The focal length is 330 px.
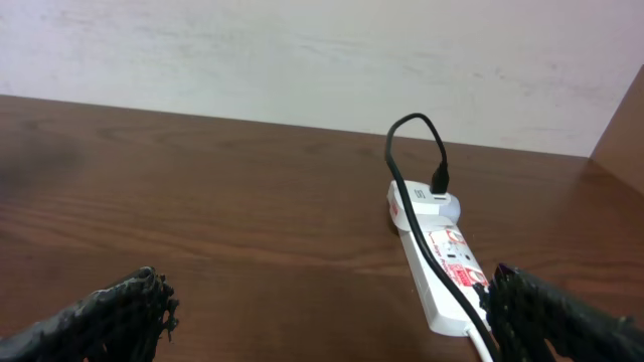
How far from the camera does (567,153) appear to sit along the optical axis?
0.64 metres

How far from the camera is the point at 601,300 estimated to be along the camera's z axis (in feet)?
1.02

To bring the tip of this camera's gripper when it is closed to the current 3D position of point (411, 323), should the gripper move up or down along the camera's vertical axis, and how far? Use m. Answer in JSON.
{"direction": "down", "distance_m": 0.087}

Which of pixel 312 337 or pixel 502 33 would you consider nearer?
pixel 312 337

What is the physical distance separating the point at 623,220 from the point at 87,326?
1.890 feet

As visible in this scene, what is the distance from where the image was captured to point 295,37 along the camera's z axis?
52.4 cm

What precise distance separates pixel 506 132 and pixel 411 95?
8.31 inches

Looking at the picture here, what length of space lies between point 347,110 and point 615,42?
0.46 m

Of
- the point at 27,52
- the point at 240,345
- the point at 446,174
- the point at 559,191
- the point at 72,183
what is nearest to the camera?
the point at 240,345

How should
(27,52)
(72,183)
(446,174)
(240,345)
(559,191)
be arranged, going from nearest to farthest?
(240,345) → (446,174) → (72,183) → (559,191) → (27,52)

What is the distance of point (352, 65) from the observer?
21.72 inches

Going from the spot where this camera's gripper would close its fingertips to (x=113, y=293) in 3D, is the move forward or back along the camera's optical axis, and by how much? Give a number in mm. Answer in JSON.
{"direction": "back", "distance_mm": 18}

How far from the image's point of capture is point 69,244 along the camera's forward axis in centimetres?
31.7

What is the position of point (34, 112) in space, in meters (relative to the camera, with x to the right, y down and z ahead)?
(-0.497, -0.118, 0.565)

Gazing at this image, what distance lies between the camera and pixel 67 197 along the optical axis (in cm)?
37.8

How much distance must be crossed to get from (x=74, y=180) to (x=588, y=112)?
2.776 ft

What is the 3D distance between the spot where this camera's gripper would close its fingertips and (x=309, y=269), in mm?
227

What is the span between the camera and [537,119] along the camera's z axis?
2.009 feet

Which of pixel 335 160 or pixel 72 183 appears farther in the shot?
pixel 335 160

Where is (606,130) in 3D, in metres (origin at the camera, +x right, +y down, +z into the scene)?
(0.553, -0.095, 0.622)

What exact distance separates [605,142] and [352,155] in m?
0.51

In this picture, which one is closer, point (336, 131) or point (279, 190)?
point (279, 190)

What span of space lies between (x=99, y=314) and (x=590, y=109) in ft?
2.58

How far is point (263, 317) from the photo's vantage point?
0.27m

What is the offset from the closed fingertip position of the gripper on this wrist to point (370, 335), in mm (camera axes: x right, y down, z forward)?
(42, 91, 167)

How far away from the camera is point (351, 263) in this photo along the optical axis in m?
0.33

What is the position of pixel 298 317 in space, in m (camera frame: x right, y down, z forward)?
(-0.017, 0.115, 0.271)
